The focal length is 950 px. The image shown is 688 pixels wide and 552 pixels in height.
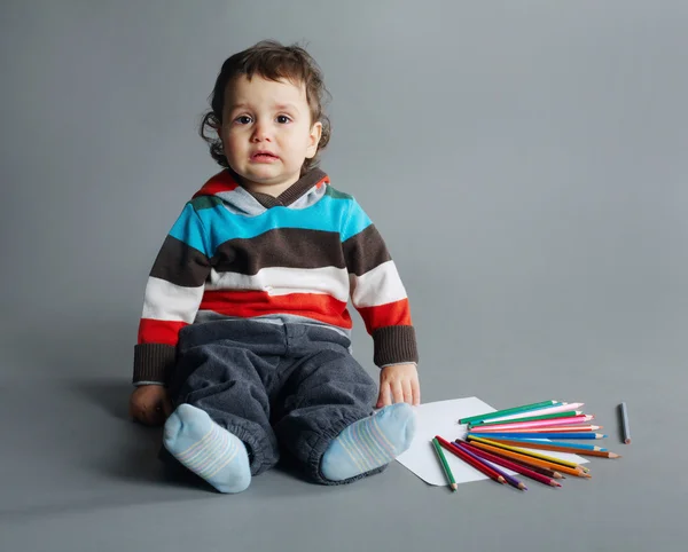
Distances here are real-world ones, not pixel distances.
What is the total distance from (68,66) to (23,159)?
295 mm

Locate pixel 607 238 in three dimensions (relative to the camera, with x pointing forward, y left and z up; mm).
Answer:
(2654, -736, 104)

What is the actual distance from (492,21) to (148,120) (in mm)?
1070

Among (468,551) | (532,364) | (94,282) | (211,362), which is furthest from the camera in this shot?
(94,282)

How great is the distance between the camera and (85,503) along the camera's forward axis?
1.39 m

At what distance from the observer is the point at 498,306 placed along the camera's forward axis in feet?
7.71

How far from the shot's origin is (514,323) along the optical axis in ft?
7.40

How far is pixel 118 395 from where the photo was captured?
1.89 meters

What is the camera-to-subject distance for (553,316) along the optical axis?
228 cm

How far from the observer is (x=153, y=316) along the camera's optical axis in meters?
1.74

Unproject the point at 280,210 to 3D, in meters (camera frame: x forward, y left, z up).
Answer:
(1.77, 0.12, 0.12)

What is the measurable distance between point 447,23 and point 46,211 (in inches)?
51.1

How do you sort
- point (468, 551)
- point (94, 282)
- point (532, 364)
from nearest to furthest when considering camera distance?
point (468, 551) → point (532, 364) → point (94, 282)

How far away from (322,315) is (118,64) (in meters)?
1.29

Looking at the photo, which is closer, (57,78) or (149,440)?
(149,440)

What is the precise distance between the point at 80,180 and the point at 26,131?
0.21 metres

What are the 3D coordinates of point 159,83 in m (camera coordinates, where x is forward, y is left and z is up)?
(2.71, 0.52, 0.55)

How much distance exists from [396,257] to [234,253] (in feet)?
3.07

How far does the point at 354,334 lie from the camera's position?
2.26m

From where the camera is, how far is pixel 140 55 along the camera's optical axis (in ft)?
8.88

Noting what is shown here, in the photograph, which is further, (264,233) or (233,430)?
(264,233)

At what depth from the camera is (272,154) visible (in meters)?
1.73

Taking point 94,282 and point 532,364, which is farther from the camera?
point 94,282
